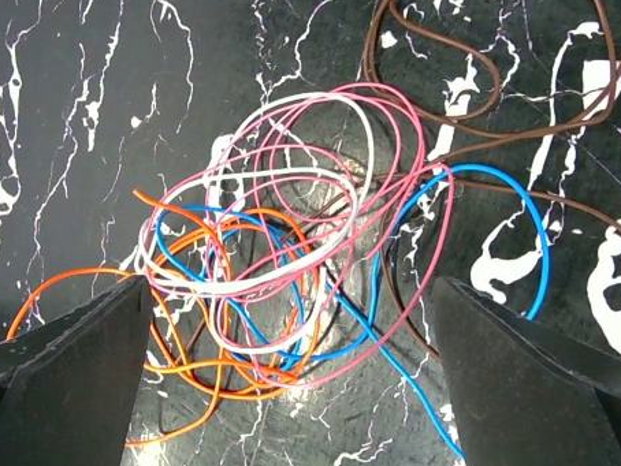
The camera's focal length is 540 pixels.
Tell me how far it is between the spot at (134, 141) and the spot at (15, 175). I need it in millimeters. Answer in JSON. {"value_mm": 96}
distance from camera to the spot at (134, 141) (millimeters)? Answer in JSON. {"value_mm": 274}
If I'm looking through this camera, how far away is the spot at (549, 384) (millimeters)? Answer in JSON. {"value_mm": 82}
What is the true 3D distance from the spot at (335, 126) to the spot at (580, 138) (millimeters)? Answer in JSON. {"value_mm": 93}
